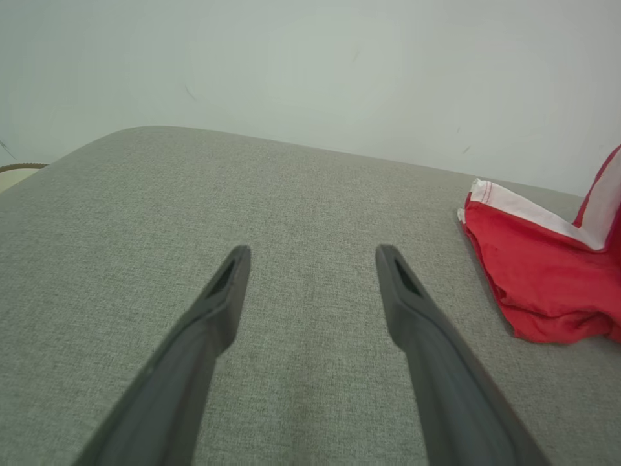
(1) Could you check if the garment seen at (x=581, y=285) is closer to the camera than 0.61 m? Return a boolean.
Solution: True
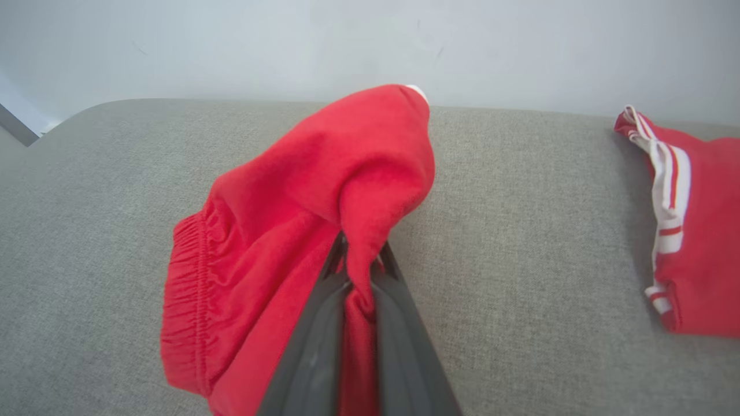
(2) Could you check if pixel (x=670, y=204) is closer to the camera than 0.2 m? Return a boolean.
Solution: True
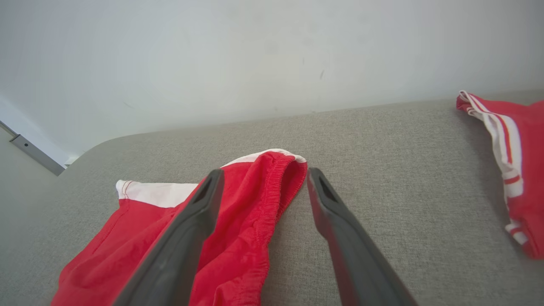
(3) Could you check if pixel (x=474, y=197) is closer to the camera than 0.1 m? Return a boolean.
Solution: False
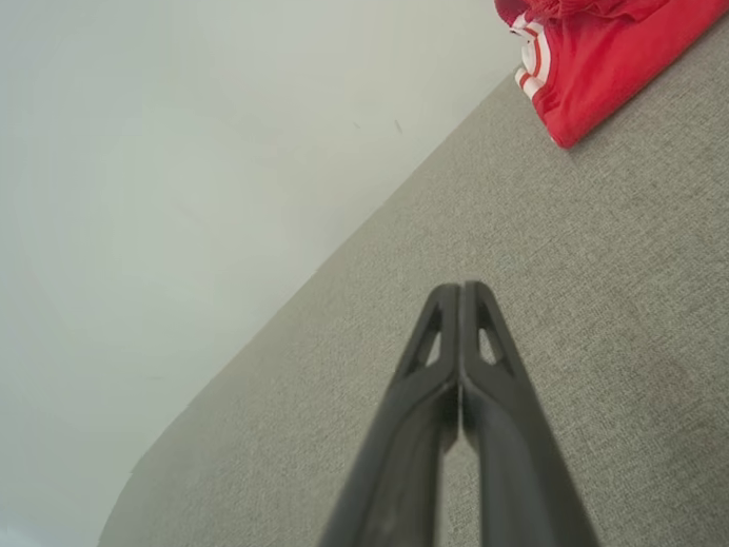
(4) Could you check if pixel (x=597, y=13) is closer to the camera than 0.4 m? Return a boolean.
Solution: True
